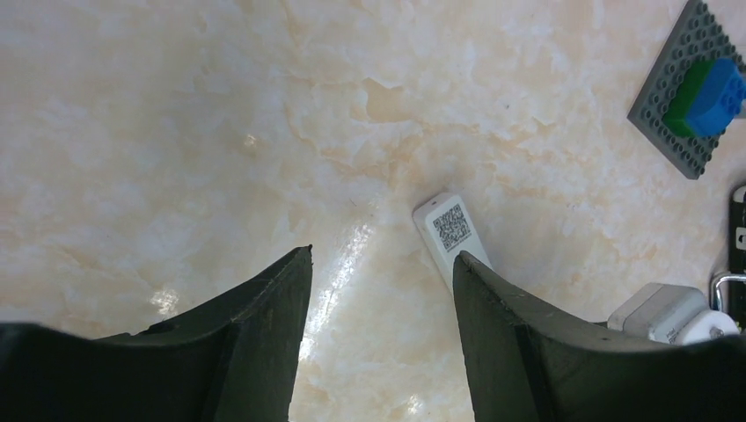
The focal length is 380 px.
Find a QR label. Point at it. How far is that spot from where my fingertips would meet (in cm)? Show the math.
Where the fingertips would meet: pixel (379, 260), depth ≈ 14.9 cm
QR label: pixel (451, 224), depth ≈ 29.2 cm
Forward = object depth - fingertip depth = 29.2 - 14.9 = 14.3 cm
Right of the fingertips ≈ 5.6 cm
Down from the fingertips ≈ -0.9 cm
Total distance = √(forward² + right² + down²) = √(14.3² + 5.6² + (-0.9)²) = 15.4 cm
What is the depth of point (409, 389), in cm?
32.5
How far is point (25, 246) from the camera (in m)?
0.21
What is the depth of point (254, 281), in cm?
10.8
